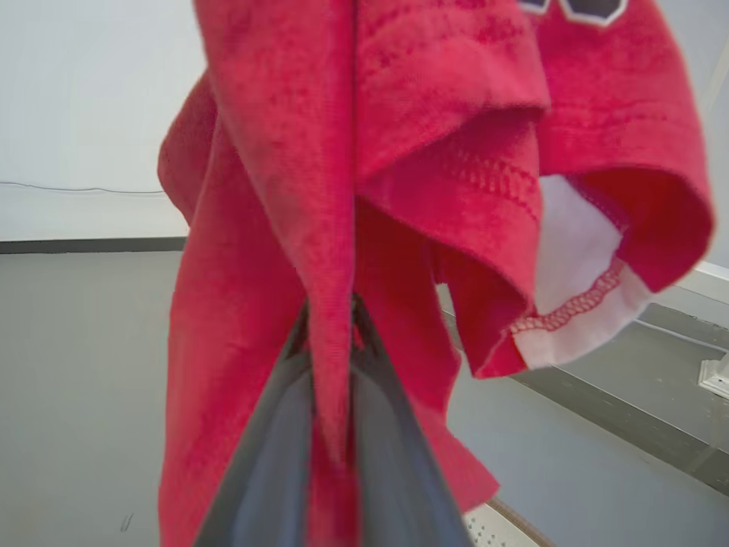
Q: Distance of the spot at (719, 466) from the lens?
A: 0.558 m, roughly.
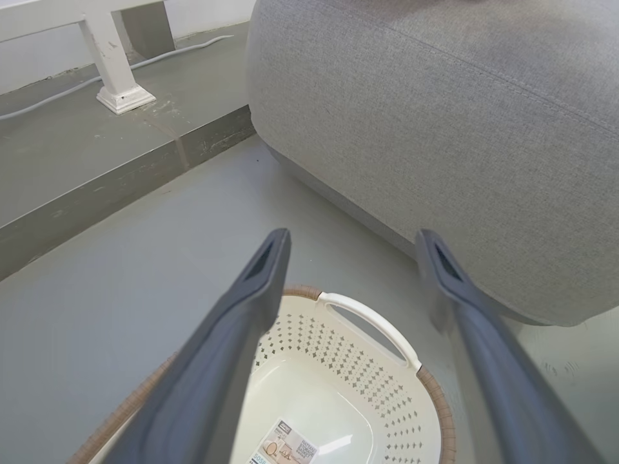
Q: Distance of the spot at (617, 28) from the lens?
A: 0.269 m, roughly.
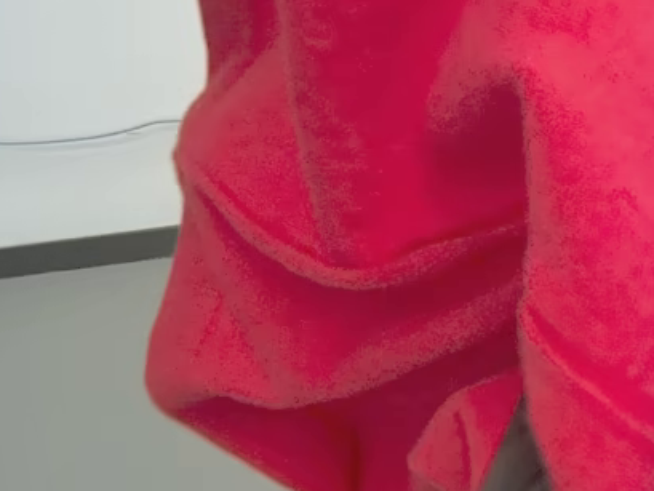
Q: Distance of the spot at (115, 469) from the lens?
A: 0.840 m, roughly.
